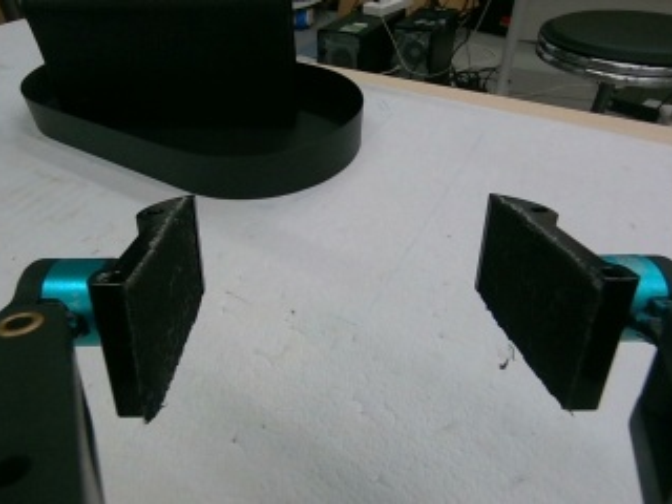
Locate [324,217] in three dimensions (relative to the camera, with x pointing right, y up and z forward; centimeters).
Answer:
(-0.7, 2.0, 26.3)

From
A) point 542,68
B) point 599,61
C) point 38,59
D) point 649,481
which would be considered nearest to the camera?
point 649,481

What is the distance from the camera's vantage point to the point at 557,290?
0.087 meters

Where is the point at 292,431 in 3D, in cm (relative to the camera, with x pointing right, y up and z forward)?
(-1.6, -6.5, 16.4)

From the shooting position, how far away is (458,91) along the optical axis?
43.5 cm

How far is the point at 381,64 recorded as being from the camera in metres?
1.642

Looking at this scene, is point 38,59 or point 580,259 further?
point 38,59

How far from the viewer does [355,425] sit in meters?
0.167

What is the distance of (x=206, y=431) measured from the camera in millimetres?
163

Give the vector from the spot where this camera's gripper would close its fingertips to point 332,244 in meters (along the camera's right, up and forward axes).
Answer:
(-0.003, 0.010, 0.132)

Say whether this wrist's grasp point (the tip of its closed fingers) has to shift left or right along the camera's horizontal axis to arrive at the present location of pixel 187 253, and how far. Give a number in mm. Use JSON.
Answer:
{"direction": "left", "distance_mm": 35}

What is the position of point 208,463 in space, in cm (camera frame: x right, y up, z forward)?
(-4.4, -7.3, 15.5)

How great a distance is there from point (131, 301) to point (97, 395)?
0.414 feet

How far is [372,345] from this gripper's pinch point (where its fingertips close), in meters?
0.089

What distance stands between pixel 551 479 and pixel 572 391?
90mm

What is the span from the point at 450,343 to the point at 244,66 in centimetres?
23.8

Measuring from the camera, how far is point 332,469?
15.5 centimetres

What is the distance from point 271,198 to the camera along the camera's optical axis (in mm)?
278

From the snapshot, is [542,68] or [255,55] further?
[542,68]

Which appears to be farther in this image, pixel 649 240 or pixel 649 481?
pixel 649 240

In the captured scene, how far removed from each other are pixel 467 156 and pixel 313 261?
14.6cm

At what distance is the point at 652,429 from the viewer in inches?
2.92

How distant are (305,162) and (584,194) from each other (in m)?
0.167

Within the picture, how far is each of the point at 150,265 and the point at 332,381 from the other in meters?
0.115

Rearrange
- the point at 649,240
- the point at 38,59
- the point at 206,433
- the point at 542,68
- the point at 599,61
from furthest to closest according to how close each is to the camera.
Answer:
the point at 542,68 → the point at 599,61 → the point at 38,59 → the point at 649,240 → the point at 206,433

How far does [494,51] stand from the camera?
90.87 inches

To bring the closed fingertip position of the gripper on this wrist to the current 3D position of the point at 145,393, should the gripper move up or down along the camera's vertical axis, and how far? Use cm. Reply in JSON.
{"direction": "down", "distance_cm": 1.9}
